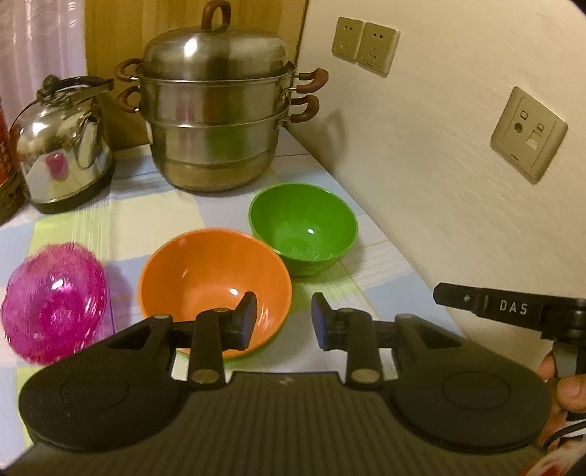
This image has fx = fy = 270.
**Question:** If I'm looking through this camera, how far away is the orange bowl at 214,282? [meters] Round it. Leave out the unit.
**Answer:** 0.32

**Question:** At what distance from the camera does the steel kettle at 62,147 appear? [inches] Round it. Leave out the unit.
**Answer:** 13

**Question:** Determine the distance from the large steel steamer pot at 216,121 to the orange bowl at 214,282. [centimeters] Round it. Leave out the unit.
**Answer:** 24

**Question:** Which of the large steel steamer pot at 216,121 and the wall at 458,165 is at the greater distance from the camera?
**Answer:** large steel steamer pot

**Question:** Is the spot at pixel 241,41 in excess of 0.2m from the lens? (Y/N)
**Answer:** Y

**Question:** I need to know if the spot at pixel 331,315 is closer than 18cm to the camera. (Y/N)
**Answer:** Y

